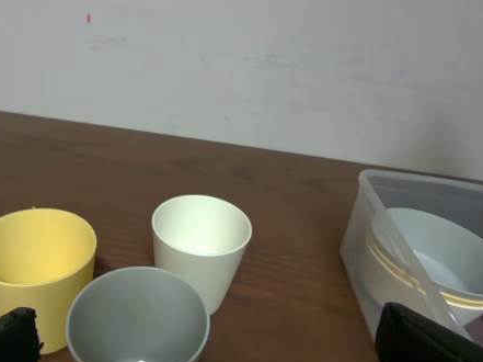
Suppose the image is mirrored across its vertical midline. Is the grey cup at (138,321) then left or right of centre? right
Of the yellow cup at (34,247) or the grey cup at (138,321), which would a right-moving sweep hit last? the grey cup
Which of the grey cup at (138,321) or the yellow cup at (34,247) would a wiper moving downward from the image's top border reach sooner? the yellow cup
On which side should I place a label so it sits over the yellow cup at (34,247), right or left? left
